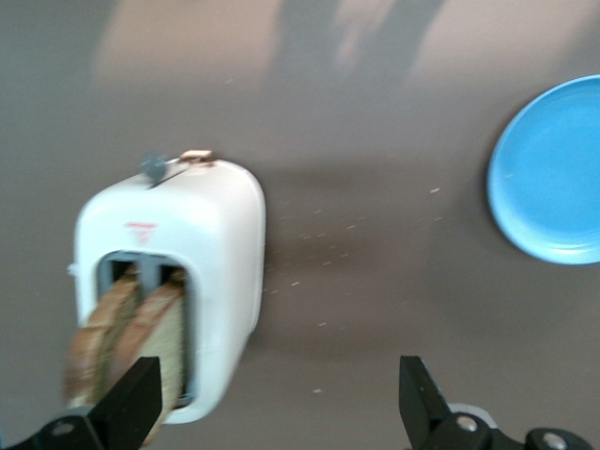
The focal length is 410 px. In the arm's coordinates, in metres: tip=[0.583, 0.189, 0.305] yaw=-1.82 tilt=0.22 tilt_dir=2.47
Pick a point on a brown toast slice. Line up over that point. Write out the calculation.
Brown toast slice: at (92, 345)
Spot straight below the gripper: (323, 187)
Error right in the image: about -0.153 m
Error up in the image: about -0.062 m
Image right, in the arm's axes = (cos(yaw), sin(yaw)) = (cos(-1.82), sin(-1.82)) = (-0.247, -0.969)
Image up, in the arm's axes = (-sin(yaw), cos(yaw)) = (0.969, -0.247)
Move = error right * image right + error up * image up = -0.153 * (-0.247, -0.969) + (-0.062) * (0.969, -0.247) = (-0.022, 0.164) m
Target = tip + move = (0.583, 0.189) + (-0.022, 0.164) = (0.561, 0.353) m
Distance to move = sqrt((-0.022)^2 + 0.164^2) = 0.165 m
Lined up before the move (within 0.02 m)? 0.165 >= 0.02, so no
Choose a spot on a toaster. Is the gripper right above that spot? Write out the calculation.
Toaster: at (190, 215)
Spot straight below the gripper: (323, 187)
Error right in the image: about -0.094 m
Error up in the image: about 0.016 m, ignoring height (the point only appears below the landing spot because of the viewpoint)
Image right, in the arm's axes = (cos(yaw), sin(yaw)) = (cos(-1.82), sin(-1.82)) = (-0.247, -0.969)
Image up, in the arm's axes = (-sin(yaw), cos(yaw)) = (0.969, -0.247)
Move = error right * image right + error up * image up = -0.094 * (-0.247, -0.969) + 0.016 * (0.969, -0.247) = (0.039, 0.087) m
Target = tip + move = (0.583, 0.189) + (0.039, 0.087) = (0.622, 0.276) m
Distance to move = sqrt(0.039^2 + 0.087^2) = 0.095 m
Lined up (within 0.02 m)? 0.095 >= 0.02, so no
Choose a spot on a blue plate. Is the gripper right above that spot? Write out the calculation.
Blue plate: at (561, 181)
Spot straight below the gripper: (323, 187)
Error right in the image: about 0.260 m
Error up in the image: about 0.006 m
Image right, in the arm's axes = (cos(yaw), sin(yaw)) = (cos(-1.82), sin(-1.82)) = (-0.247, -0.969)
Image up, in the arm's axes = (-sin(yaw), cos(yaw)) = (0.969, -0.247)
Move = error right * image right + error up * image up = 0.260 * (-0.247, -0.969) + 0.006 * (0.969, -0.247) = (-0.058, -0.253) m
Target = tip + move = (0.583, 0.189) + (-0.058, -0.253) = (0.525, -0.064) m
Distance to move = sqrt((-0.058)^2 + (-0.253)^2) = 0.260 m
Lined up (within 0.02 m)? 0.260 >= 0.02, so no
